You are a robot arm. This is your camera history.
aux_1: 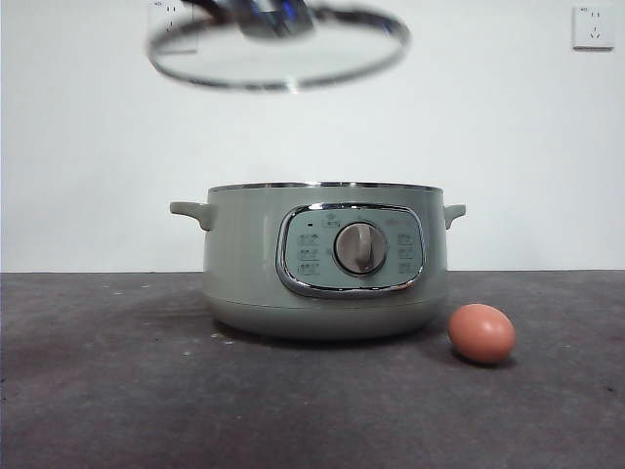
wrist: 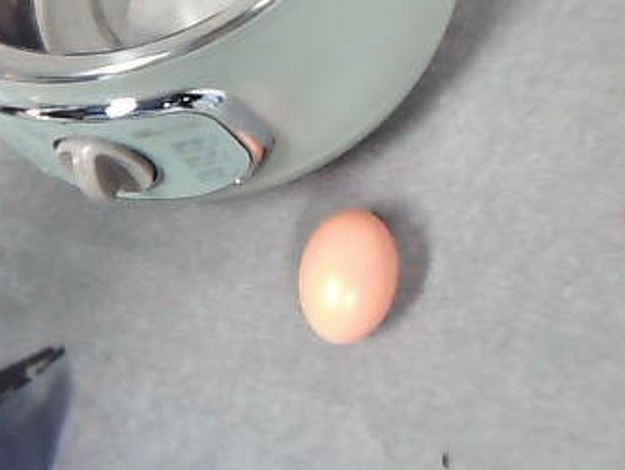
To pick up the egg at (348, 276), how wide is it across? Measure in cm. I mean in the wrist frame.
4.3

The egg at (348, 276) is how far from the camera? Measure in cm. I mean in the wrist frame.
35.1

